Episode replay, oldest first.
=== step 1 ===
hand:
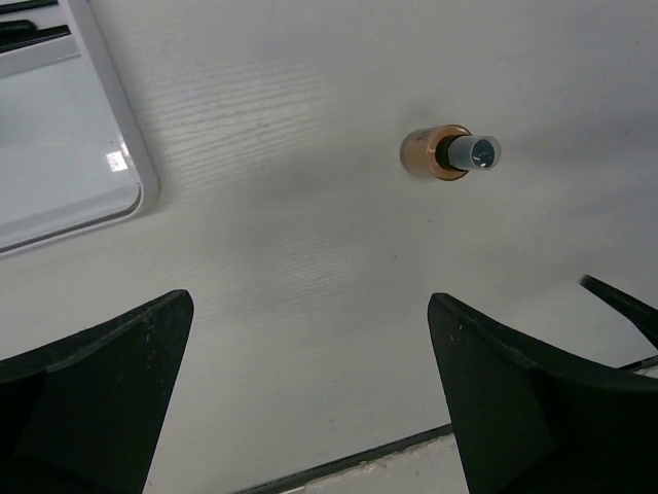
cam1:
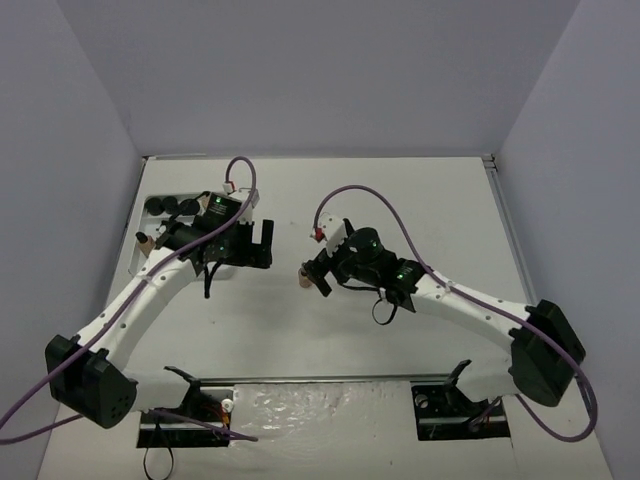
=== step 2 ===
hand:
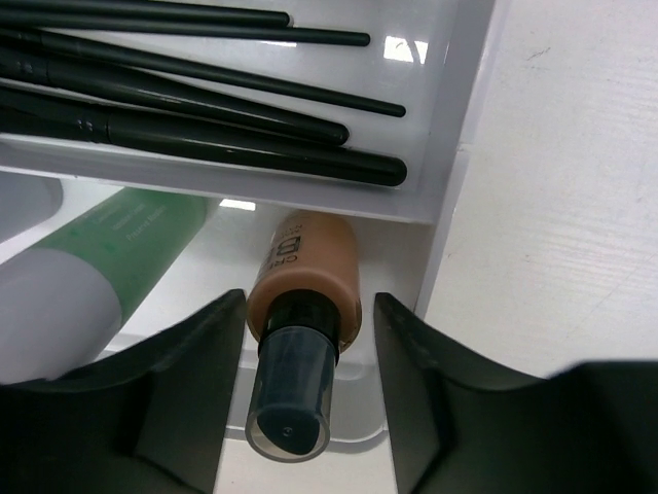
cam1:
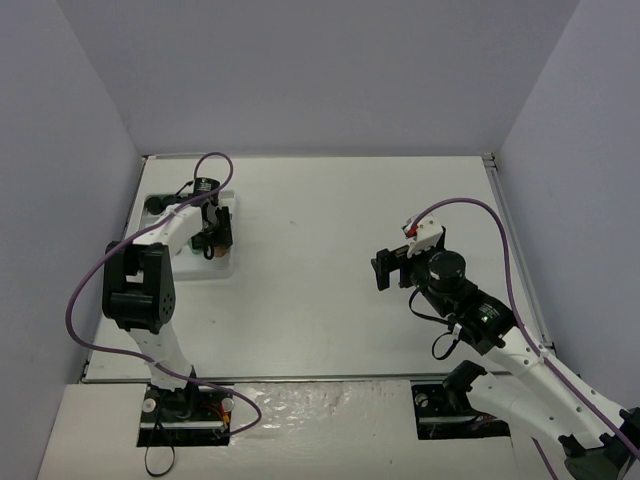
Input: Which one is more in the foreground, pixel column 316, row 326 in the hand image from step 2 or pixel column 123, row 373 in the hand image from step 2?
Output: Pixel column 123, row 373 in the hand image from step 2.
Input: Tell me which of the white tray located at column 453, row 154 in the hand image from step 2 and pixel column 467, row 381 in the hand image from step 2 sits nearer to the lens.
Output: Pixel column 467, row 381 in the hand image from step 2.
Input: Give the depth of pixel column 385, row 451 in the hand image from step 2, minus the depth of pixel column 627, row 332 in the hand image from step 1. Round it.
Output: -0.14m.
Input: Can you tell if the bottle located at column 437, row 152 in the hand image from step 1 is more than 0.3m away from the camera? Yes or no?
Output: No.
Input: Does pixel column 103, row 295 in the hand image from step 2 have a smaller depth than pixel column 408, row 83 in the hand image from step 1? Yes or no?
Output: Yes.
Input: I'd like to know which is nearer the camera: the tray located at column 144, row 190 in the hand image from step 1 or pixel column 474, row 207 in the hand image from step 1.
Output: The tray located at column 144, row 190 in the hand image from step 1.
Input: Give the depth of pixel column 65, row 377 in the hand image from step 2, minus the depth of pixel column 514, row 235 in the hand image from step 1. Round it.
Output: -0.26m.
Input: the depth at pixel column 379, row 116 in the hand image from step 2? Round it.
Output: 0.15m.
